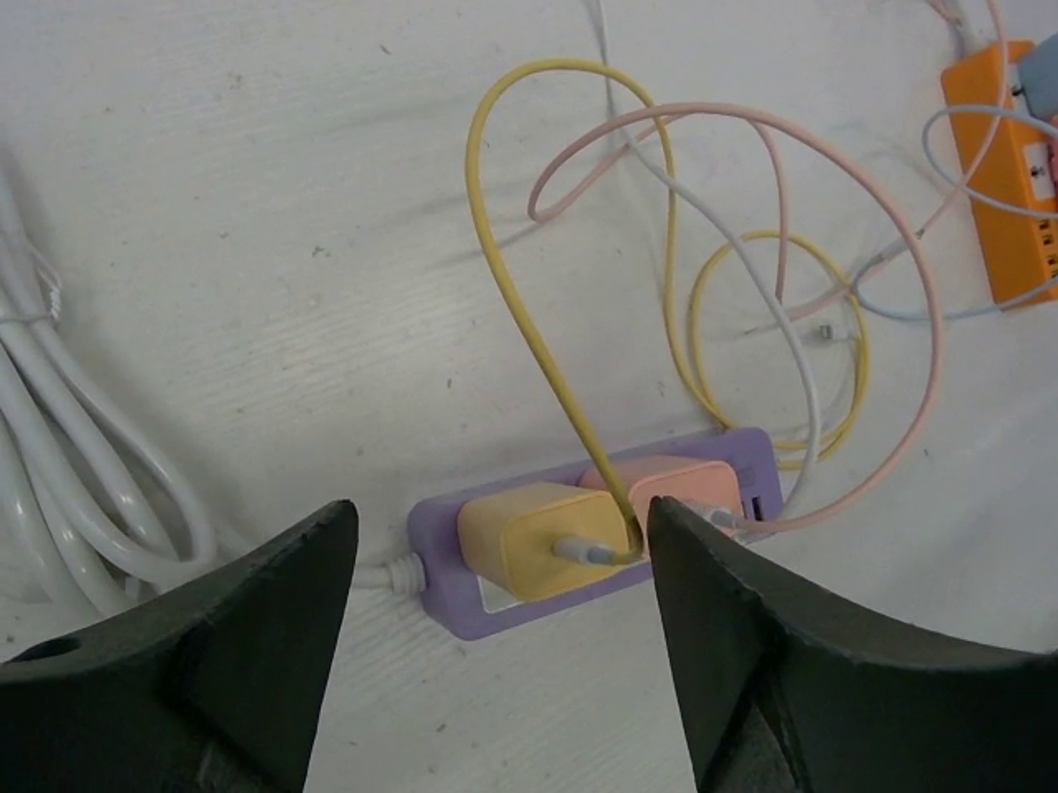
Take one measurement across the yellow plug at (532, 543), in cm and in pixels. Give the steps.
Real span ≈ 5.5 cm
Edge pixels: (466, 560), (621, 521)
Apparent span = √((621 - 466)² + (560 - 521)²) = 160 px
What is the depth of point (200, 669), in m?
0.076
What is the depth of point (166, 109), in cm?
22.6
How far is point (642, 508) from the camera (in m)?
0.205
